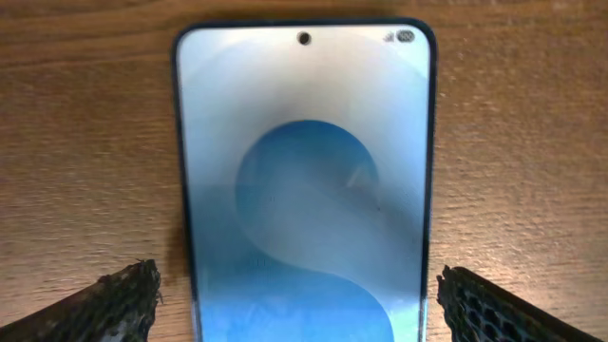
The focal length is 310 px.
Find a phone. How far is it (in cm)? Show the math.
Pixel: (305, 94)
Endpoints: (182, 180), (430, 180)
Size in the image = 430 − 182 = 248 px
Physical size ≈ 7.8 cm
Distance = focal length × physical size ÷ size in the image = 310 × 7.8 ÷ 248 = 9.8 cm
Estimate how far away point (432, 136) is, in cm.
9.7
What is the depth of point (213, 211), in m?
0.10
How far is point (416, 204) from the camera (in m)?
0.10
